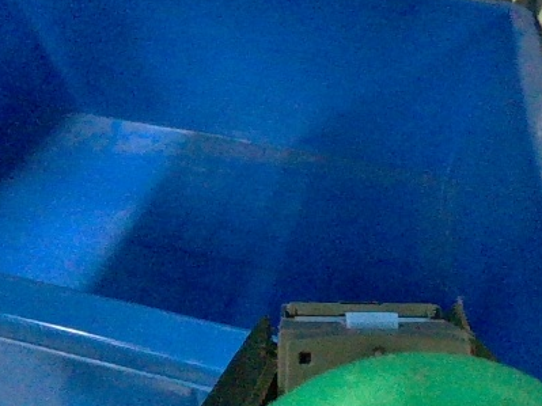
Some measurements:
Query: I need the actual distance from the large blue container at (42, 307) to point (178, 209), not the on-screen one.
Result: 29.5cm
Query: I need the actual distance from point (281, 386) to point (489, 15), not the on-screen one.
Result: 40.4cm
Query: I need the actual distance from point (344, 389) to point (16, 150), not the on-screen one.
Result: 52.7cm
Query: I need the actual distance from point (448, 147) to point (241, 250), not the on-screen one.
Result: 21.2cm
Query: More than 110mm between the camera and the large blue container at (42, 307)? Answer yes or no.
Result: yes
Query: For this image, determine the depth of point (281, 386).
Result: 8.2cm
